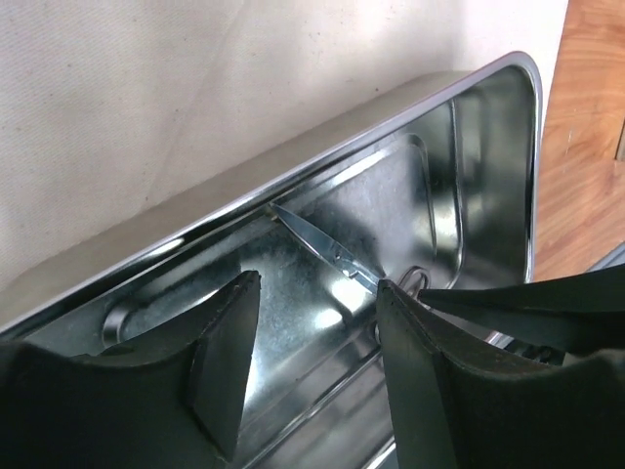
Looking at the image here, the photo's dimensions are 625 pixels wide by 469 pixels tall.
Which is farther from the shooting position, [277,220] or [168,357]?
[277,220]

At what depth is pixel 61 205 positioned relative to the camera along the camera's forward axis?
11.1cm

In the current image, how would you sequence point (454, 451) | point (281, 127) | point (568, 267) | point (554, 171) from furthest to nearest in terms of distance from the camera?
point (568, 267) > point (554, 171) > point (281, 127) > point (454, 451)

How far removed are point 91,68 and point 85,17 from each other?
0.013 m

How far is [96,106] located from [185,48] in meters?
0.032

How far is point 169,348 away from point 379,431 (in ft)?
0.473

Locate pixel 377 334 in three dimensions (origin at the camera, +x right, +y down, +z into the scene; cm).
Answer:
(3.5, 5.7, 22.5)

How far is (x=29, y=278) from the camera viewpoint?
10.4 centimetres

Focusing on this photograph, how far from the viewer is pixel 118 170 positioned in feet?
0.385

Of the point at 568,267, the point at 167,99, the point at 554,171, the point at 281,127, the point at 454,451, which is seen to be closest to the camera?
the point at 454,451

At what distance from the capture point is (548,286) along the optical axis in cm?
15.7

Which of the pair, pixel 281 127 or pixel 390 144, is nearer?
pixel 281 127

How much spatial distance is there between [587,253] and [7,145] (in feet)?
1.732

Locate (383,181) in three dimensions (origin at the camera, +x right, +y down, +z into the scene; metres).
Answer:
(0.032, -0.028, 0.191)

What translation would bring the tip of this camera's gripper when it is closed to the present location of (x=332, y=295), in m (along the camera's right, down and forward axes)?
(0.008, 0.011, 0.044)

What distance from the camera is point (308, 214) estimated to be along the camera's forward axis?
0.168 meters

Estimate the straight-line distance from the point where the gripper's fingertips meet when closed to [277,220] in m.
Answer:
0.032

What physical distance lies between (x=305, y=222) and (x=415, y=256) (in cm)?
8.9

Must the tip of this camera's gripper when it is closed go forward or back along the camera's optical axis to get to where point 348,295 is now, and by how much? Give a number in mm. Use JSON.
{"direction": "forward", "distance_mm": 51}

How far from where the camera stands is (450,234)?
0.245 meters

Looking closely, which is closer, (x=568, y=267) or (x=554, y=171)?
(x=554, y=171)

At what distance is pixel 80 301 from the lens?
8.3 cm

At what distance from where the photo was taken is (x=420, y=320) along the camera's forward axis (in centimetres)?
9.8

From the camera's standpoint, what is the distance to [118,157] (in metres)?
0.116

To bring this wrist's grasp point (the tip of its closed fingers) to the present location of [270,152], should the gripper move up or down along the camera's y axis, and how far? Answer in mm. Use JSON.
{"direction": "up", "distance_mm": 51}

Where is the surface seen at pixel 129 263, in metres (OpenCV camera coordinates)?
(-0.043, 0.006, 0.087)
